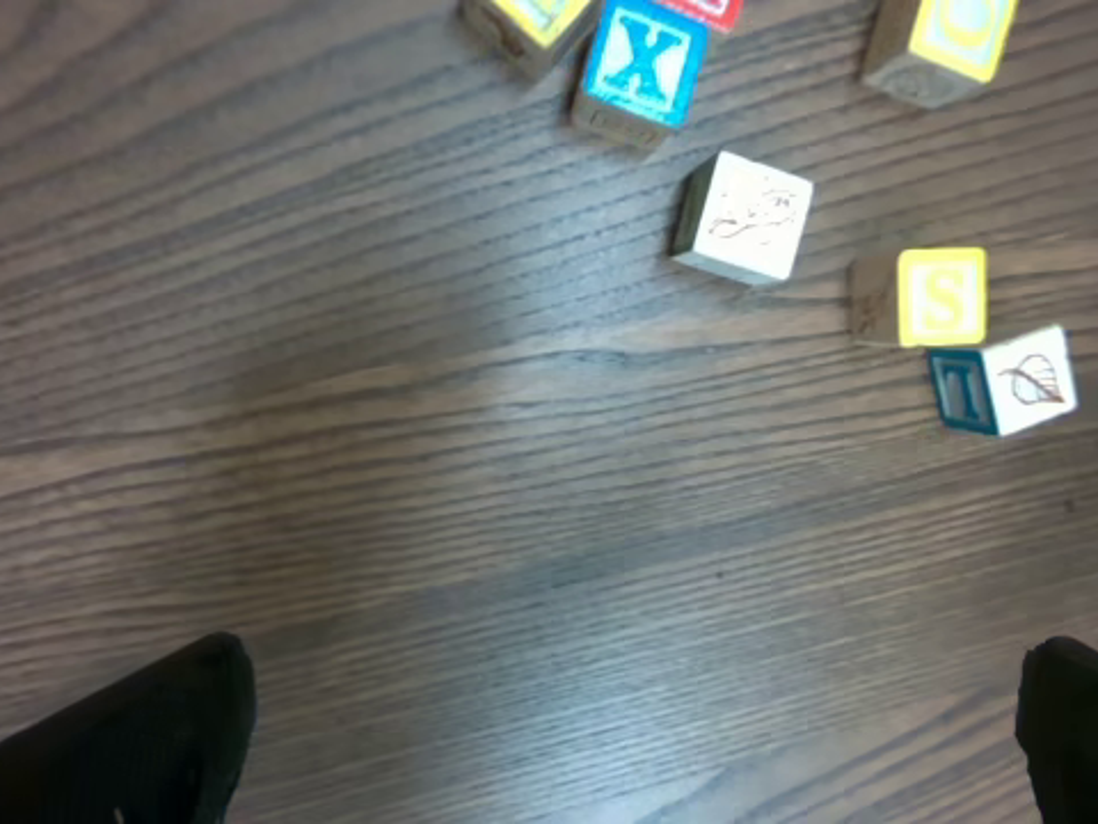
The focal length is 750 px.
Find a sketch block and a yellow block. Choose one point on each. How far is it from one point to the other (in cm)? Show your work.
Sketch block: pixel (936, 44), depth ≈ 22.1 cm
Yellow block: pixel (941, 273), depth ≈ 22.9 cm
Gap across the image ≈ 6.7 cm
Depth gap = 22.9 - 22.1 = 0.8 cm
Distance = sqrt(gap across the image^2 + depth gap^2) = sqrt(6.7^2 + 0.8^2) = 6.7 cm
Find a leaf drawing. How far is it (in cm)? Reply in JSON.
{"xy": [1032, 376], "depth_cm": 24.0}
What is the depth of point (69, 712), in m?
0.07
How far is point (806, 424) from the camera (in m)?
0.26
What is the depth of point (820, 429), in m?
0.26
